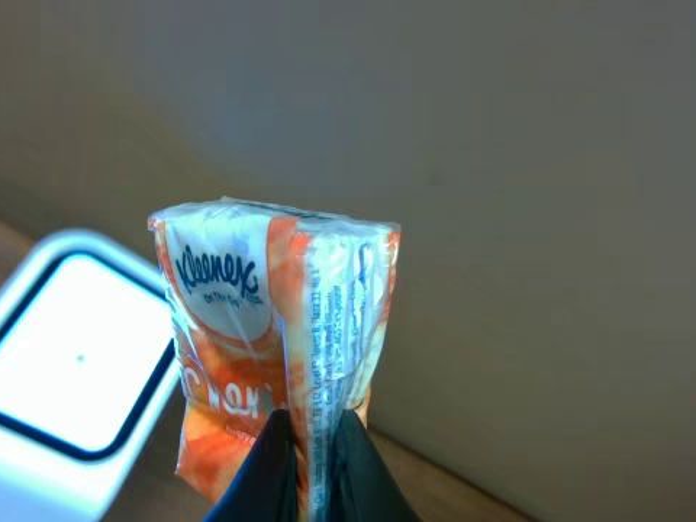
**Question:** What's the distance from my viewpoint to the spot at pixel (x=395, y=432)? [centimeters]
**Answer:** 40.5 cm

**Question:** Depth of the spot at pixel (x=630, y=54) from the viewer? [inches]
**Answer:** 7.4 in

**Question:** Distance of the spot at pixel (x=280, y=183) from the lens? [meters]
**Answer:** 0.253 m

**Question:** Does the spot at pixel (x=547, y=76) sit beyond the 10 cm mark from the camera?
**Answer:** Yes

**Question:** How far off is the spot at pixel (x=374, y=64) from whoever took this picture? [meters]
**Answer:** 0.204 m

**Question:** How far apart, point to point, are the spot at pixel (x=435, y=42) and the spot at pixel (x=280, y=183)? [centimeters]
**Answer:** 10.4 cm

